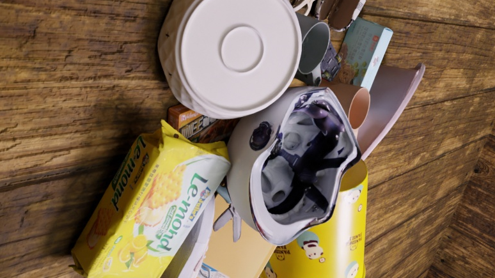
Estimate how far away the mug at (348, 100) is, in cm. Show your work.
Opposite edges: (320, 84), (357, 135)
True size ≈ 12.4 cm
Size in the image = √((357 - 320)² + (135 - 84)²) = 63 px
Focal length ≈ 590 px
Depth = focal length · true size / size in the image = 590 · 12.4 / 63 = 116.1 cm
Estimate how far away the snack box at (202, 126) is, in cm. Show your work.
Opposite edges: (166, 118), (230, 134)
True size ≈ 10.2 cm
Size in the image = √((230 - 166)² + (134 - 118)²) = 66 px
Depth = focal length · true size / size in the image = 590 · 10.2 / 66 = 91.2 cm
